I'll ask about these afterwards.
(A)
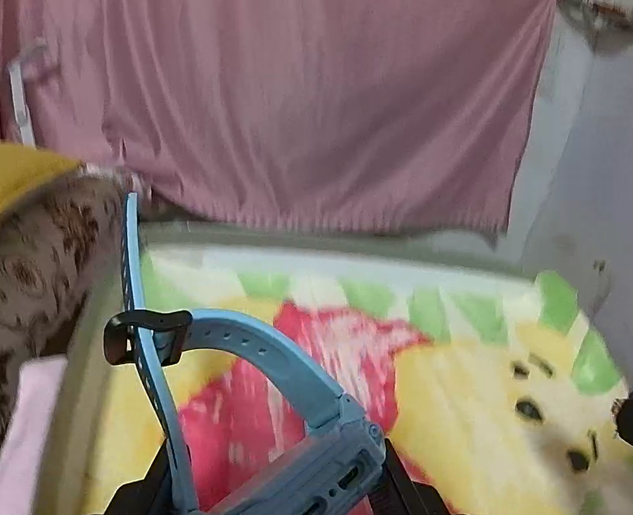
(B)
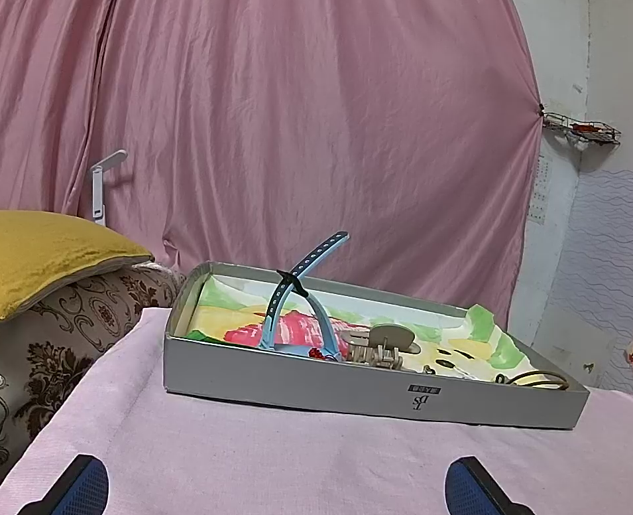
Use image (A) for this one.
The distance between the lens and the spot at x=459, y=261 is 336 millimetres.
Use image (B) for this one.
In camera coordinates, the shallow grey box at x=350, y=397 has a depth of 243 millimetres.
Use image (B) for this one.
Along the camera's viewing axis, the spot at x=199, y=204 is 1364 millimetres out.
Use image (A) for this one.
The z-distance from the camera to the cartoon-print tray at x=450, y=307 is 306 millimetres.
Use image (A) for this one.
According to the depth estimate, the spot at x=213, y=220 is 1229 millimetres from the camera.
